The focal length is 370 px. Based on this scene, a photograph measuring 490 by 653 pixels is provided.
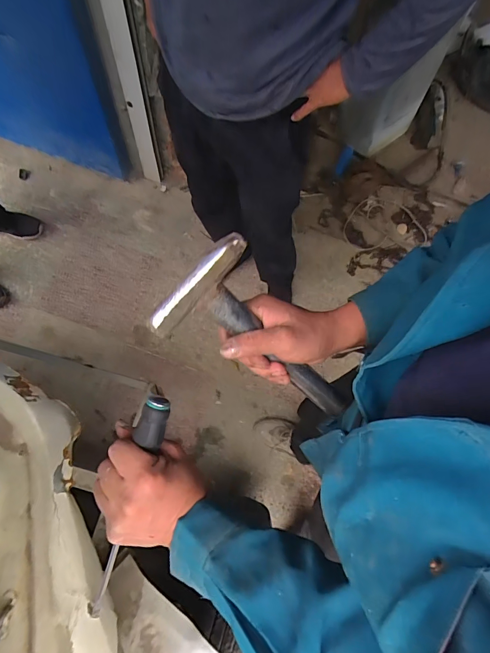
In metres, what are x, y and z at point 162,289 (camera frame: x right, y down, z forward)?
(-0.341, -0.154, 1.540)

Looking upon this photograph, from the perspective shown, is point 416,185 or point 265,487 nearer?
point 265,487

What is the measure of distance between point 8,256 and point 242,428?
47.24 inches

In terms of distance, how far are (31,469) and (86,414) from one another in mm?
860

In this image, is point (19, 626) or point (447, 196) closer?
point (19, 626)

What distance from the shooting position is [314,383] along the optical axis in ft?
1.490

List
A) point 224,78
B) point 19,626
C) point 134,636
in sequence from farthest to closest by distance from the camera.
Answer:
point 224,78 > point 134,636 > point 19,626

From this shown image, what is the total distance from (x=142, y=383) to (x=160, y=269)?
0.802 meters

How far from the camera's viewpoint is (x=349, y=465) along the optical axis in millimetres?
291

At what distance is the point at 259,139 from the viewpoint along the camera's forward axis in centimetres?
79.0

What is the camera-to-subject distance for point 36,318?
1484 mm

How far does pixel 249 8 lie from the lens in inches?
23.32

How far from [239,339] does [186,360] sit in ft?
3.590

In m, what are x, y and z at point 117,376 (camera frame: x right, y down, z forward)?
(-0.300, 0.117, 0.872)

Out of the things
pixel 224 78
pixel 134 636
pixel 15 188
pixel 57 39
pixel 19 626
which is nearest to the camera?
pixel 19 626

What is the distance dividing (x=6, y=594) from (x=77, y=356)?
105.9 cm

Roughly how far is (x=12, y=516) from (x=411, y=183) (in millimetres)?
1878

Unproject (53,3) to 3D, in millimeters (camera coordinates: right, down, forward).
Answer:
(-575, -967, 1111)

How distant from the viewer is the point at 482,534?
0.188 m

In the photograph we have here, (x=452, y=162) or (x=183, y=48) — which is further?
(x=452, y=162)

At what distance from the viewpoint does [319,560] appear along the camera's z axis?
33.2 cm

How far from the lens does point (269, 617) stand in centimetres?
30.2

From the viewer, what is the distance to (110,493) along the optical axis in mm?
366
